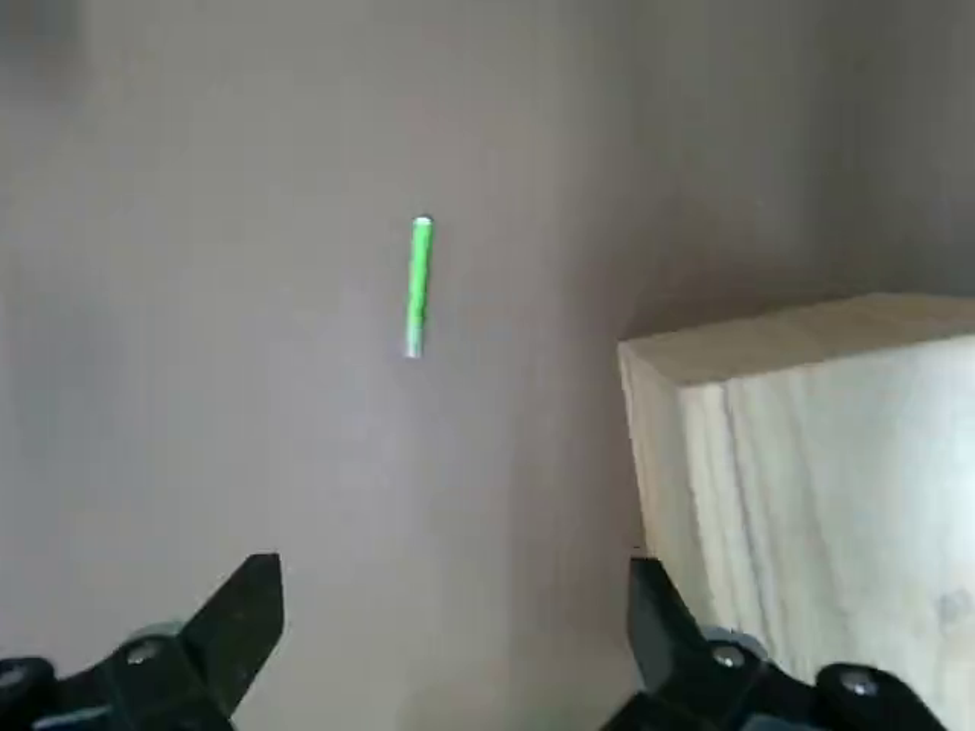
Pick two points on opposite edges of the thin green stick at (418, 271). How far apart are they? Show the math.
Physical size ≈ 13.5 cm
Edges: (411, 357), (424, 216)
Size in the image = √((424 − 411)² + (357 − 216)²) = 142 px
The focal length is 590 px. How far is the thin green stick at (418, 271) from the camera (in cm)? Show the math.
Distance = focal length × physical size / size in the image = 590 × 13.5 / 142 = 56.1 cm
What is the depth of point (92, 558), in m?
0.629
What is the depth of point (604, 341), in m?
0.573
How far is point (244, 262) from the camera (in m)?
0.567
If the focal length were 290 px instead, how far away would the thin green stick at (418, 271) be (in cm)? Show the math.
Distance = focal length × physical size / size in the image = 290 × 13.5 / 142 = 27.6 cm
